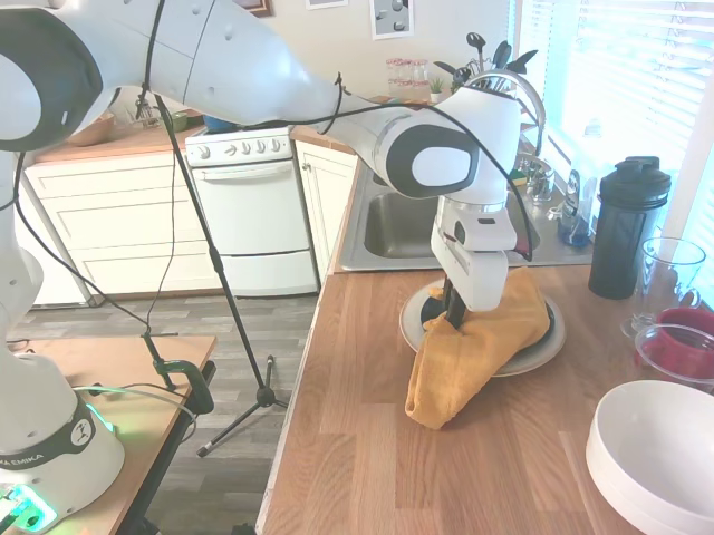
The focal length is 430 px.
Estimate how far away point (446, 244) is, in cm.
63.1
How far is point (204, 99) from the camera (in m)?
0.404
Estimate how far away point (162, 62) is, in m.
0.379
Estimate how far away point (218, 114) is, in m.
0.423
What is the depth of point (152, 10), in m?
0.360
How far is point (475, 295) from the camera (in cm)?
52.8
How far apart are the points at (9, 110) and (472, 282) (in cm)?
47.0
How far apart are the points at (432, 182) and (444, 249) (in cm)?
17.1
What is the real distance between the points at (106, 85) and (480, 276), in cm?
43.4
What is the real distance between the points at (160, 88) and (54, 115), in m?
0.094
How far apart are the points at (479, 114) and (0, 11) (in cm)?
44.1
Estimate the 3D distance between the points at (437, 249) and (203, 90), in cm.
40.7
